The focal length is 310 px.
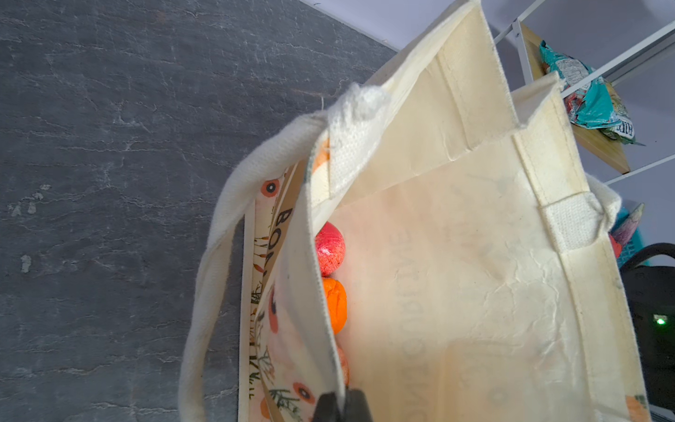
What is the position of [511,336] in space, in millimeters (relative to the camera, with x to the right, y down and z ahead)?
(153, 104, 271)

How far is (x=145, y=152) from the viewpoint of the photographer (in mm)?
344

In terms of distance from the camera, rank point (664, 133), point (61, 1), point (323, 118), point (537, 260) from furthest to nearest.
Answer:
point (664, 133), point (61, 1), point (537, 260), point (323, 118)

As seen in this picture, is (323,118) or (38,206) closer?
(323,118)

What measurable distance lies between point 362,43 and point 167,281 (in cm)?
52.1

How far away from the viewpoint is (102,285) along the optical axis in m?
0.28

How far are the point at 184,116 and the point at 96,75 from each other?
93 mm

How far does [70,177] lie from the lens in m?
0.30

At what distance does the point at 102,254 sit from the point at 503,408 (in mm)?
381

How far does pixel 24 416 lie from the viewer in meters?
0.23

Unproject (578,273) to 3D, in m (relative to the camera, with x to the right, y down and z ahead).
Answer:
(0.179, 0.044, 0.233)

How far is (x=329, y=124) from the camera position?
0.11 meters

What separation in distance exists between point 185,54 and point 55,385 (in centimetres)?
36.6

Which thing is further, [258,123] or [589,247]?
[258,123]

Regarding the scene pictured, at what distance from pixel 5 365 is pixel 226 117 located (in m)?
0.31

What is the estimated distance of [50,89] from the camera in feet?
1.06

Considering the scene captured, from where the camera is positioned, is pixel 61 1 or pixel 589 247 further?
pixel 61 1

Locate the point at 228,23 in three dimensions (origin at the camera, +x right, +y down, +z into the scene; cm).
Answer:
(-15.9, -25.3, 47.1)

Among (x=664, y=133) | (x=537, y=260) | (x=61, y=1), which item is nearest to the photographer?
(x=537, y=260)

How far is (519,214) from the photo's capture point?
24.6cm

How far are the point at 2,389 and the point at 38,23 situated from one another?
33.9 cm

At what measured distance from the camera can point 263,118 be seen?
43.9 centimetres

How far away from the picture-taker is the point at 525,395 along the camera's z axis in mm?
249
